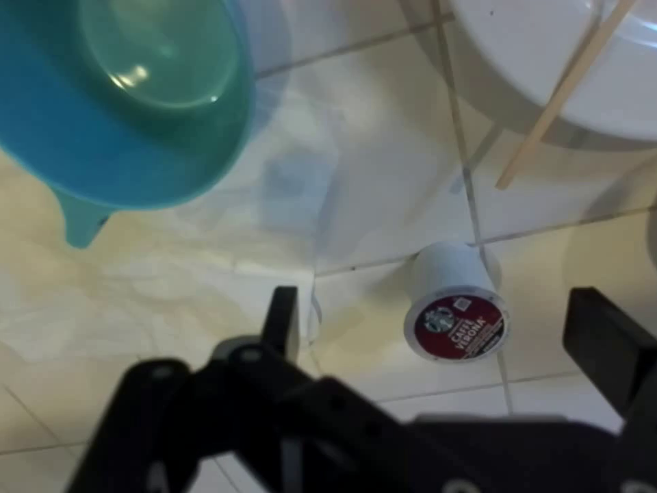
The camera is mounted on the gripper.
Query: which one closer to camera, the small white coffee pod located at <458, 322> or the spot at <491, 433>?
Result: Of the two, the small white coffee pod located at <458, 322> and the spot at <491, 433>, the one nearest the camera is the spot at <491, 433>.
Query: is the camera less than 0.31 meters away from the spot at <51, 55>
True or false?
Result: True.
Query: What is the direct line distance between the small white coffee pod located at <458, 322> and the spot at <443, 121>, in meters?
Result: The vector from the small white coffee pod located at <458, 322> to the spot at <443, 121> has a length of 0.089 meters.
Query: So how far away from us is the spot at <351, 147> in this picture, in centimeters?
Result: The spot at <351, 147> appears at a camera distance of 23.3 centimeters.
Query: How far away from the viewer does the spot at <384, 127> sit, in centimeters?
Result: The z-distance from the camera to the spot at <384, 127> is 22.6 centimeters.
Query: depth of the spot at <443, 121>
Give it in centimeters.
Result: From the viewpoint of this photo, the spot at <443, 121> is 22.1 centimeters away.
